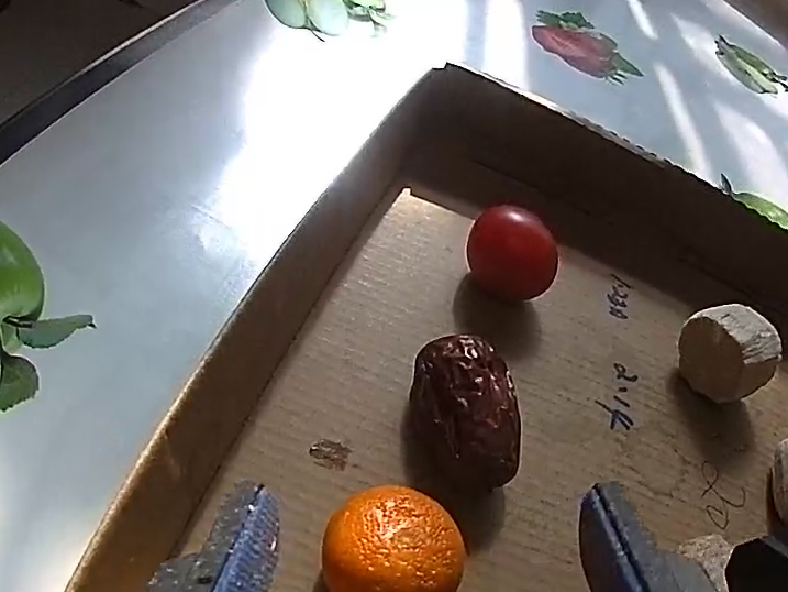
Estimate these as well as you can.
Question: Work out how long the wrinkled red date is. (in millimeters) Number only.
Answer: 41

Question: Grasp planning: width of the wrinkled red date? (in millimeters) Number only.
Answer: 29

Question: hey which is further back, the wrinkled red date or the orange at <392, 547>
Answer: wrinkled red date

